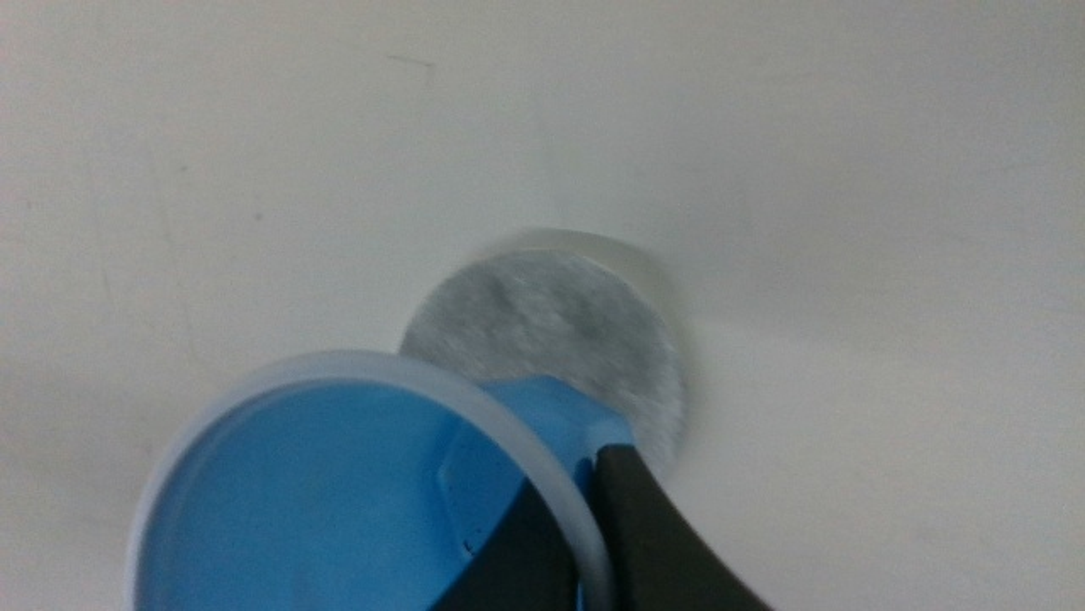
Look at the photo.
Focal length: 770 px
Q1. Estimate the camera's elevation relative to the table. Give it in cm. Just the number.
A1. 23.7

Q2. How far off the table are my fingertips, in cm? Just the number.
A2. 11.9

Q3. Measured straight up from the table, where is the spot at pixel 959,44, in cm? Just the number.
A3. 0.0

